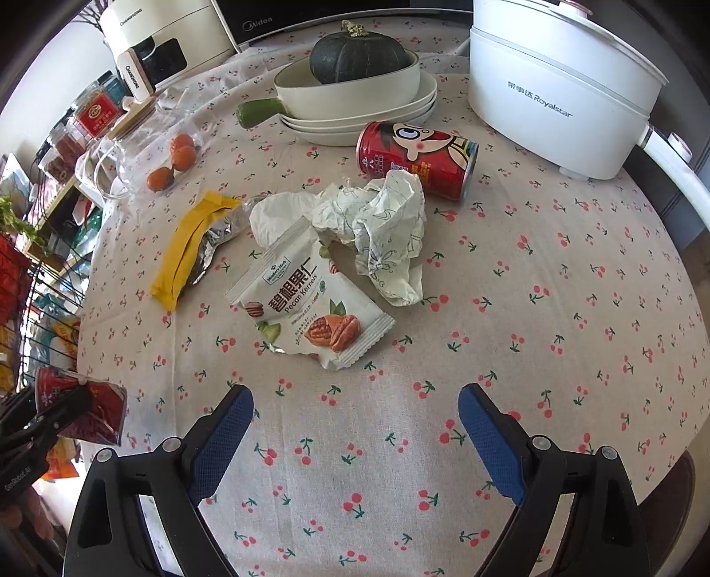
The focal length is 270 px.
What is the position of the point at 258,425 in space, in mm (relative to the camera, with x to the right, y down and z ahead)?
(-66, 76, 164)

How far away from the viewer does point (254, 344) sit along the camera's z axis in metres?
0.185

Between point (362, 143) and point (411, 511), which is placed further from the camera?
point (362, 143)

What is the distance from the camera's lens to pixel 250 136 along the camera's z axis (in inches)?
11.36

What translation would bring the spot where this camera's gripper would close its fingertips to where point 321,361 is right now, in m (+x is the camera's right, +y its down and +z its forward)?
(-0.024, -0.006, 0.040)

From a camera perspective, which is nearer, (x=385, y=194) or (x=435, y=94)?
(x=385, y=194)

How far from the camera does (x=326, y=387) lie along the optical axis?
16.7 cm

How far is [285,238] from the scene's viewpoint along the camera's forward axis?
0.567 feet

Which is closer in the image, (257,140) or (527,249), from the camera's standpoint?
(527,249)

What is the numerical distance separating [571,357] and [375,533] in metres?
0.168

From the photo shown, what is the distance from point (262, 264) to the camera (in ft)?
0.534

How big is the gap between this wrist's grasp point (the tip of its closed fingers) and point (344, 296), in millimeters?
56

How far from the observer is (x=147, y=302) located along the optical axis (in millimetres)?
218

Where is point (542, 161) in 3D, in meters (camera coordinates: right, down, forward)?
(0.198, -0.161, 0.208)

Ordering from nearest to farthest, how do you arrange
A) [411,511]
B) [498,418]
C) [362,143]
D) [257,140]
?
[498,418] → [411,511] → [362,143] → [257,140]

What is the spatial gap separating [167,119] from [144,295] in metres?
0.324

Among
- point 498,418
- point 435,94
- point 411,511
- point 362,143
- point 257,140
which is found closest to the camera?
point 498,418

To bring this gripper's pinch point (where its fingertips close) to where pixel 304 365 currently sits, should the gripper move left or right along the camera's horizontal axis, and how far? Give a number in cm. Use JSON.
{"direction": "left", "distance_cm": 3.5}

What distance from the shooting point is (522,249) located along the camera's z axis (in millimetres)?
174

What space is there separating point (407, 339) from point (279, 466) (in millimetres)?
117

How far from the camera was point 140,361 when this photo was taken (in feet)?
0.644

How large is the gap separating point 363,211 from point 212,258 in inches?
5.92

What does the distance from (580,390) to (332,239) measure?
0.203 m

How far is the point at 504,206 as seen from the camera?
0.624 feet

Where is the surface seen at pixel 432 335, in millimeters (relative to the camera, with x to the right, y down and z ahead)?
(46, 14, 162)

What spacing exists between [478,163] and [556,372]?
0.637 feet

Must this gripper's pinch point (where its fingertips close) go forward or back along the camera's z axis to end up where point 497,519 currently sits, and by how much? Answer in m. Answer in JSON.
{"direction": "back", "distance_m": 0.019}
